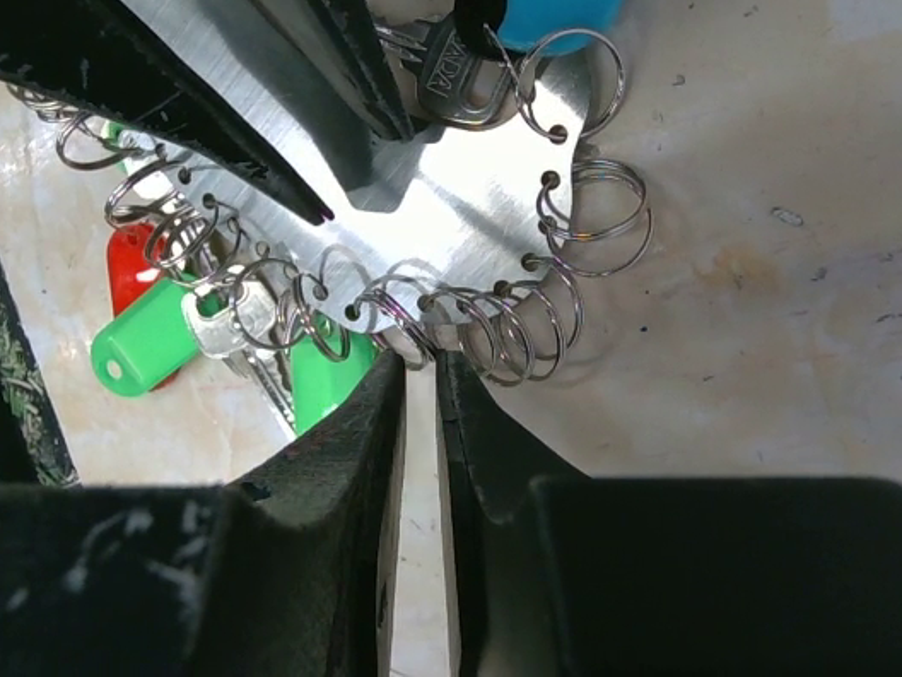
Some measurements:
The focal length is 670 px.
the green tag at (146, 342) - width	21 millimetres.
the silver key at (431, 52) or the green tag at (146, 342) farther away	The green tag.
